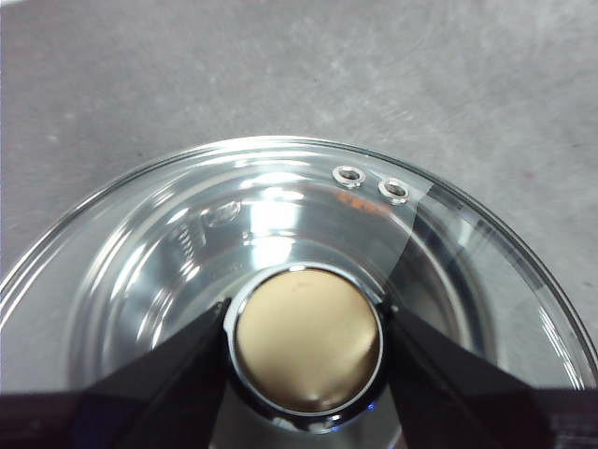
**Could you estimate how far point column 165, row 217 is from the camera? No need to be exact. Say it as you would aloud.**
Nineteen centimetres.

**Is it point column 510, row 102 or point column 477, row 215 that's closer to the camera?**
Point column 477, row 215.

**Tell me the depth offset from point column 106, row 397 to point column 77, row 50. No need to be exact. Say it as you would aloud.**
Forty-five centimetres.

